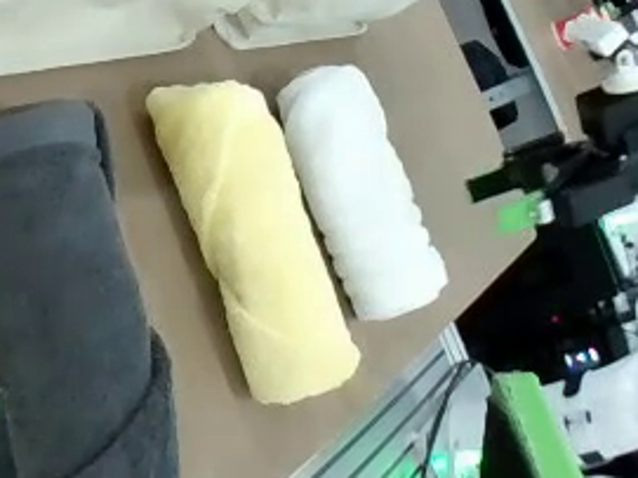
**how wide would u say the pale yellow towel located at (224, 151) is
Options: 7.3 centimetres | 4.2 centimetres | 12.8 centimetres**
7.3 centimetres

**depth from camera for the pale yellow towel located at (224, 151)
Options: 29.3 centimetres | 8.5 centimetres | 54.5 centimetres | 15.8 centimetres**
54.5 centimetres

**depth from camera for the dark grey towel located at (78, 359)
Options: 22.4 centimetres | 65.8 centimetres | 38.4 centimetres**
38.4 centimetres

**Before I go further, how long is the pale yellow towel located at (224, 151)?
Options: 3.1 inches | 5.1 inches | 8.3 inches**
8.3 inches

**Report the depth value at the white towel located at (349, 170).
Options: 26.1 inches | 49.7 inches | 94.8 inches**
26.1 inches

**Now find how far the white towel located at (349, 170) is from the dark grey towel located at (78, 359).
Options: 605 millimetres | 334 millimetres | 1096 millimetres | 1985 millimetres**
334 millimetres

